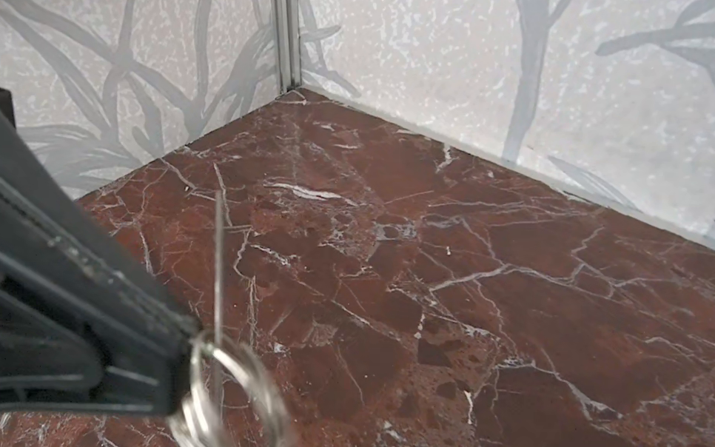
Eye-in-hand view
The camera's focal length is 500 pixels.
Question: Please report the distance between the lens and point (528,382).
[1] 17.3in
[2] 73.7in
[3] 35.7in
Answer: 1

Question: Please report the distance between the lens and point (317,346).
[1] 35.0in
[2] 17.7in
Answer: 2

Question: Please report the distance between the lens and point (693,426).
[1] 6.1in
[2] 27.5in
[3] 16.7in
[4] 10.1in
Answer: 3

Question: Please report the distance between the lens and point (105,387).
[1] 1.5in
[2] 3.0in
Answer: 2

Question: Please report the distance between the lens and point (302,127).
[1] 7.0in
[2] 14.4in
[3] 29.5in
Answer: 3

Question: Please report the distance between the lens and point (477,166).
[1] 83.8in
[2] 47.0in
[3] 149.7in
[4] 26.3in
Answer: 4

